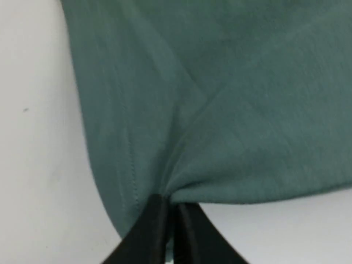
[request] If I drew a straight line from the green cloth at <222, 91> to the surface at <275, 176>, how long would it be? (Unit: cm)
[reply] approx. 5.1 centimetres
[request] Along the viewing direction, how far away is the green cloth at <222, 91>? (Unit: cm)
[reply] approx. 17.3 centimetres
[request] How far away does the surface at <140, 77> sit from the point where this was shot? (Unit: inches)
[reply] approx. 7.3 inches
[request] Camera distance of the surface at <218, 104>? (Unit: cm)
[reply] approx. 17.3 centimetres
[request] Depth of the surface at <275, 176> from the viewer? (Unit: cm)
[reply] approx. 17.1 centimetres
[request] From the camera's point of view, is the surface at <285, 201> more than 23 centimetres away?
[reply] no
